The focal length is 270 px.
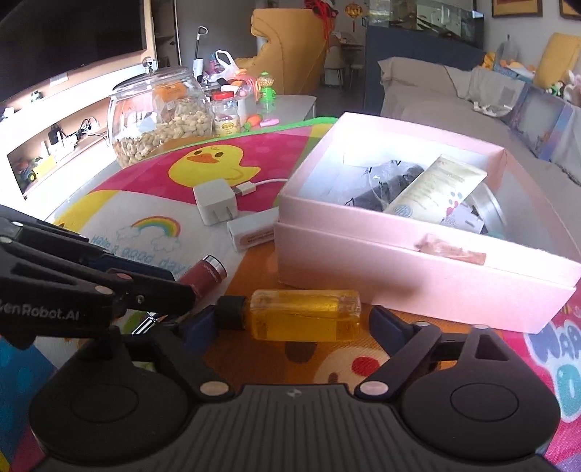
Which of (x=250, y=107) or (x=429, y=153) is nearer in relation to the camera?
(x=429, y=153)

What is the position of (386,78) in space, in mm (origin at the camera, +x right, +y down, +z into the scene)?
(653, -1181, 1578)

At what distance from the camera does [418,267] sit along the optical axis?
0.13 meters

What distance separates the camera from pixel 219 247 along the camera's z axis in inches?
8.39

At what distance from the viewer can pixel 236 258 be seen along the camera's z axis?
0.20 metres

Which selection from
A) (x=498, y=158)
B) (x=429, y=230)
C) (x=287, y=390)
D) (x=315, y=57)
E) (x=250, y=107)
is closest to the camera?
(x=287, y=390)

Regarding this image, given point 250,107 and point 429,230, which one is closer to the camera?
point 429,230

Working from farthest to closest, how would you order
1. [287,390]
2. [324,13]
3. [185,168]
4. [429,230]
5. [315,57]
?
[315,57] → [324,13] → [185,168] → [429,230] → [287,390]

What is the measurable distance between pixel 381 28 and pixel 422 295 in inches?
86.81

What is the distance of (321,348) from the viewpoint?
5.77 inches

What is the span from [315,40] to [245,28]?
110.84 inches

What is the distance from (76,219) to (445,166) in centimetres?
38.9

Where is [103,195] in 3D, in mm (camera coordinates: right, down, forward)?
(-245, -64, 281)

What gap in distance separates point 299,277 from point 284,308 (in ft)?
0.18

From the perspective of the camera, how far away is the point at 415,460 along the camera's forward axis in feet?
0.11

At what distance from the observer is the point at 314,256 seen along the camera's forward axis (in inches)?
6.13

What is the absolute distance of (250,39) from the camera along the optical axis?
344.2 cm

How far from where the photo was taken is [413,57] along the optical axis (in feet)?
5.07

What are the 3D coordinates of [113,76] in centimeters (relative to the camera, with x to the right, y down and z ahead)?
(-155.7, -144.7, 159.4)

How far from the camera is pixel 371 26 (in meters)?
1.49

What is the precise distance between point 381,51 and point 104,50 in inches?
89.71

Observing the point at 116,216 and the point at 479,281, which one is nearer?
the point at 479,281

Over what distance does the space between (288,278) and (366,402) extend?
12.9 centimetres
